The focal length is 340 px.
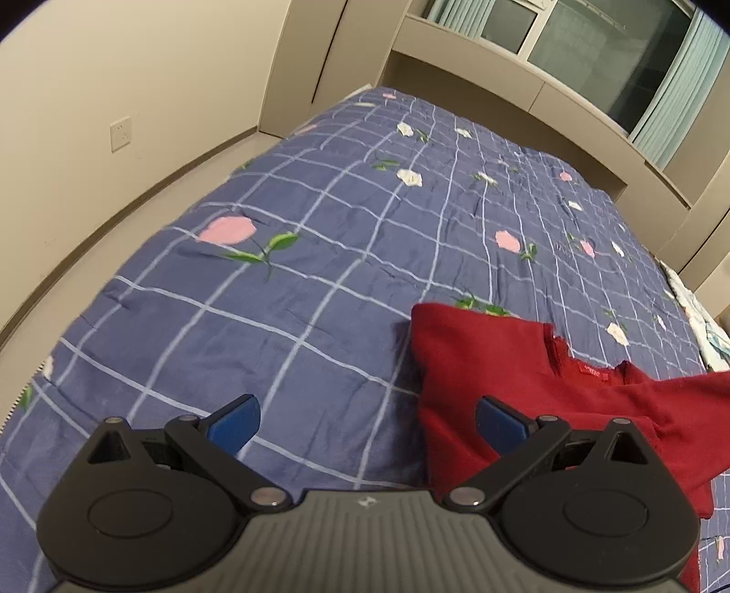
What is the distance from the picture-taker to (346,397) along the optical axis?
201 mm

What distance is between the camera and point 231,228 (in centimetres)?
26.2

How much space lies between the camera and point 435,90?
1.34 m

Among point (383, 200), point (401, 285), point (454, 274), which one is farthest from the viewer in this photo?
point (383, 200)

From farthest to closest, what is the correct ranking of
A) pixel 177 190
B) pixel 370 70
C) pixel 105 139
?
pixel 370 70 > pixel 177 190 > pixel 105 139

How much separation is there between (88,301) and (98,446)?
36.28 inches

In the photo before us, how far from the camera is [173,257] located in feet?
0.73

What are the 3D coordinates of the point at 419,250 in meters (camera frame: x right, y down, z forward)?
(0.051, -0.066, 0.334)

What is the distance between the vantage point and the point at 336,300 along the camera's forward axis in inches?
9.73

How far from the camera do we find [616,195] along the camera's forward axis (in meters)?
1.32

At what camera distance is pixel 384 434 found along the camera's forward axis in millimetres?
195

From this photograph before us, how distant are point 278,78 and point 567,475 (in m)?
1.80

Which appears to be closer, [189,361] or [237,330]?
[189,361]

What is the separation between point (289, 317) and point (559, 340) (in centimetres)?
25.6

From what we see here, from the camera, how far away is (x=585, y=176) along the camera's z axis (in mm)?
1384

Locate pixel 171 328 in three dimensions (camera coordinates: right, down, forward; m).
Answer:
(-0.122, 0.008, 0.185)

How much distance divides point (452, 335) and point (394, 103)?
2.468 feet

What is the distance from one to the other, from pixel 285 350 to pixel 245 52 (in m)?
1.46

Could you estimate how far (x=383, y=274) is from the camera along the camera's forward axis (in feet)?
0.94

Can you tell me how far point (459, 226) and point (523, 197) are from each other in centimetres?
30.9

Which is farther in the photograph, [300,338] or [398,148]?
[398,148]

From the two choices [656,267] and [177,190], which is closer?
[656,267]

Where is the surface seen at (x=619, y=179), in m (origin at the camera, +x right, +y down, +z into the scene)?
(1.278, -0.696, 1.268)
